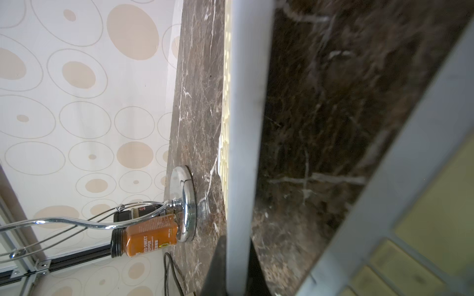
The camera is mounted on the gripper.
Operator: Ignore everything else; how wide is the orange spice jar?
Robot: 5.0 cm
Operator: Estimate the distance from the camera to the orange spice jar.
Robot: 29.5 cm
